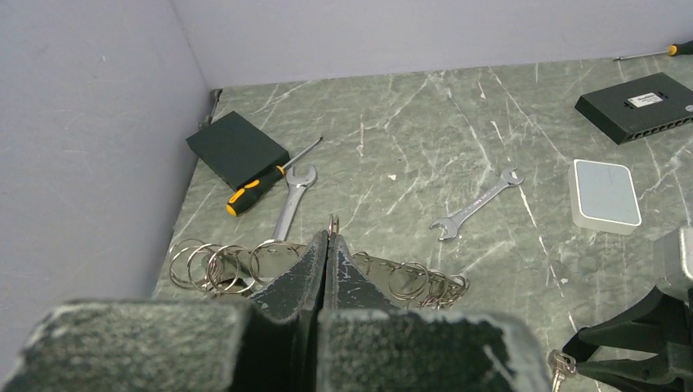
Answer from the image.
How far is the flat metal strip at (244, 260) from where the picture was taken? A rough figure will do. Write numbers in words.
Four hundred sixty-one millimetres
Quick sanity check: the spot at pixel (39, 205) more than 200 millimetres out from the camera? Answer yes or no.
Yes
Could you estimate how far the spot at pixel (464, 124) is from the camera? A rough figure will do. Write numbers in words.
Five hundred ninety-four millimetres
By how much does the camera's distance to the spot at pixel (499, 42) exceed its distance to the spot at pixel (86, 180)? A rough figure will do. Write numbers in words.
Two hundred sixty-three millimetres
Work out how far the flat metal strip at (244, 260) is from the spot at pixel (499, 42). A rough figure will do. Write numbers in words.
Five hundred ninety-five millimetres
